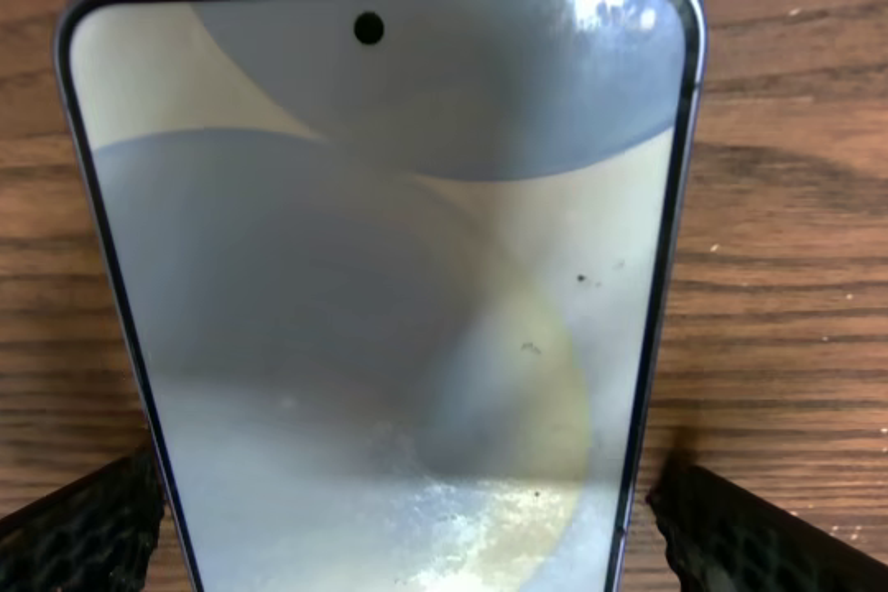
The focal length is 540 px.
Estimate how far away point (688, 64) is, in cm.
6.7
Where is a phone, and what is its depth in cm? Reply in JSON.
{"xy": [383, 170], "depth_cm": 7.3}
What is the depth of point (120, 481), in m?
0.084
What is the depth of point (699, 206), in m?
0.081
